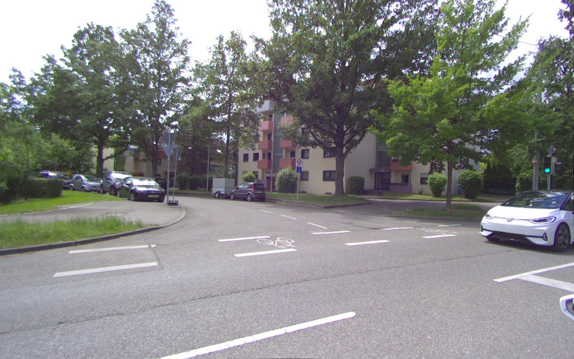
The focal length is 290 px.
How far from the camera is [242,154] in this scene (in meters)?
47.6

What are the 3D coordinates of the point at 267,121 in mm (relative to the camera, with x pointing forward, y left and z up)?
(42053, 3167, 8224)

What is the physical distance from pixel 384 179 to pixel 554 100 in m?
18.3

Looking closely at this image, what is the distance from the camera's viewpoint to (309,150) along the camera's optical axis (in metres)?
37.1

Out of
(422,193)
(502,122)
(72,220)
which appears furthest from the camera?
(422,193)

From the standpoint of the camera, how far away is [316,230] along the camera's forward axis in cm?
956

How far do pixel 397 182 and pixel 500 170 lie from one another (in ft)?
50.0

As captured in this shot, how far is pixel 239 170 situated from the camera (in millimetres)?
48002

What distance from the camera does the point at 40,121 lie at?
43133mm

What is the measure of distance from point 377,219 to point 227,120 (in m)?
20.6

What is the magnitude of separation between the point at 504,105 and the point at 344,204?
10.2 meters

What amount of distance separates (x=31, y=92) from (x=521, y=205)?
5212cm

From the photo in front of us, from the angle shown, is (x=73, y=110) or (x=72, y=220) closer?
(x=72, y=220)

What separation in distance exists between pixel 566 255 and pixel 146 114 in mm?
40952

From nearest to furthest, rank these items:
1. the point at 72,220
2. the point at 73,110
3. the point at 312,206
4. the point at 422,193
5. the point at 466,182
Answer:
the point at 72,220, the point at 312,206, the point at 466,182, the point at 422,193, the point at 73,110

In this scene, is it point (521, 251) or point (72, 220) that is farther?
point (72, 220)

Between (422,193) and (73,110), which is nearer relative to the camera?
(422,193)

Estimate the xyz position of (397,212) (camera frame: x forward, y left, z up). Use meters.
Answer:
(14.92, -5.49, -1.50)

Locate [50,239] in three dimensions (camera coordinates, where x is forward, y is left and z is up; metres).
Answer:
(6.78, 5.51, -1.28)

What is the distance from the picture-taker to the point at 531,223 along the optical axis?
7.96m

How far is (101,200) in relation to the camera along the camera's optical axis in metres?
14.8

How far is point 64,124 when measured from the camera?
40443 mm

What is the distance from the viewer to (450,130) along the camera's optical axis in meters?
13.6
